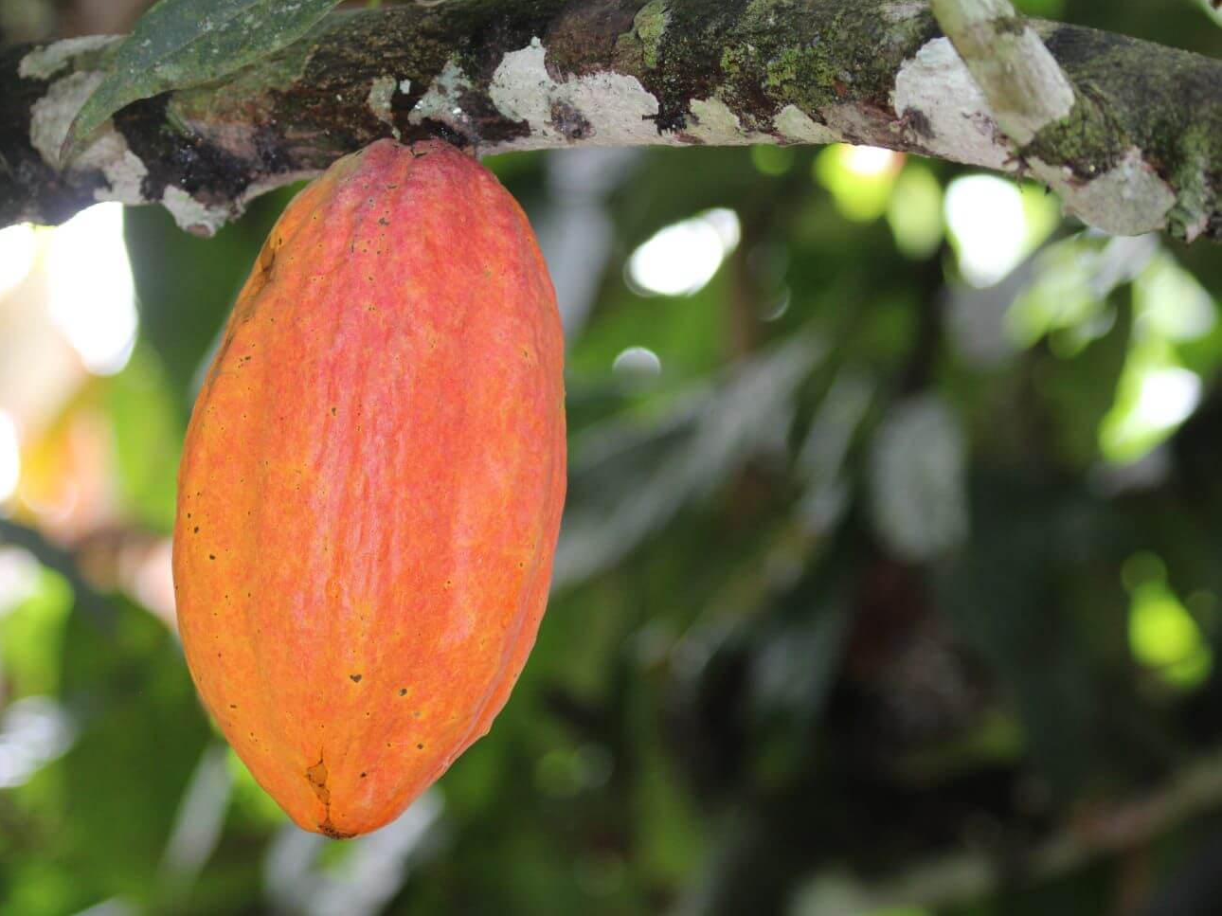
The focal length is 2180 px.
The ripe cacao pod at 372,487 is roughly 96 mm across.
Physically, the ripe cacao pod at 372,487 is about 175 mm in length.
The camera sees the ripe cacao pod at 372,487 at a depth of 540 mm.
